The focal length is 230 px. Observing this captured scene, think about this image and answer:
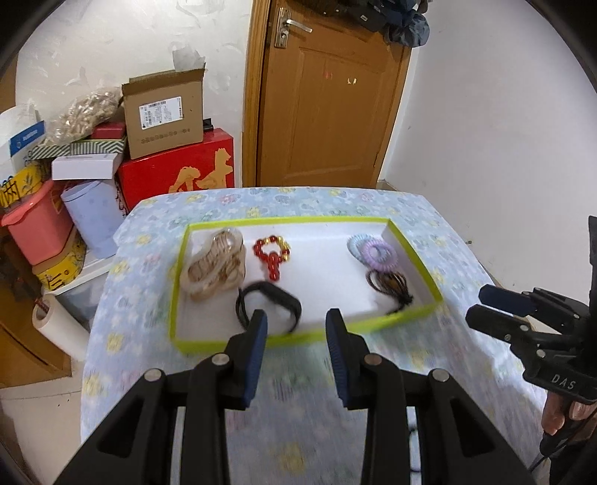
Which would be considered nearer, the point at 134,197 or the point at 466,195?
the point at 134,197

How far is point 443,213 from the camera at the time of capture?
3.518ft

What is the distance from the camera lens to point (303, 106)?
0.799m

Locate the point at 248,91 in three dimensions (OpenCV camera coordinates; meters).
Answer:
(-0.168, -0.590, 0.664)

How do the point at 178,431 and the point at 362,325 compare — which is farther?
the point at 362,325

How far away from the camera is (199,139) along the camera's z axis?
592 millimetres

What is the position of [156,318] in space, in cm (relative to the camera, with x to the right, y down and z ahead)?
(-13.7, 6.3, 19.1)

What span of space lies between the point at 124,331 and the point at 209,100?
2.583 ft

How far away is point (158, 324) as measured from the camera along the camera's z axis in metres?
0.187

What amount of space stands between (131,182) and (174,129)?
0.204m

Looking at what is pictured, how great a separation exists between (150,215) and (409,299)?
375mm

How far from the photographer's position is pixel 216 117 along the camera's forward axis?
0.693m

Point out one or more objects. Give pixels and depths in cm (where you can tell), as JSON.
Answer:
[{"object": "red box", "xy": [179, 172], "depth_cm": 61.2}, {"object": "paper roll", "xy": [60, 328]}, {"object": "cardboard box", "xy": [164, 112], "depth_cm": 47.1}, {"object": "wooden door", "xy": [328, 93], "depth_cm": 80.2}, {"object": "red bead bracelet", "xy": [271, 254]}, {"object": "dark beaded bracelet", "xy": [390, 282]}]

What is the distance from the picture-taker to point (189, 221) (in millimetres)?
297

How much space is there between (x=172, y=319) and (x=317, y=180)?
1078 mm

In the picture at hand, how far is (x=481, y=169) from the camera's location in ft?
2.529

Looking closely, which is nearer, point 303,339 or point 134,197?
point 303,339

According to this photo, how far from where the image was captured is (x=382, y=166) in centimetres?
132.3
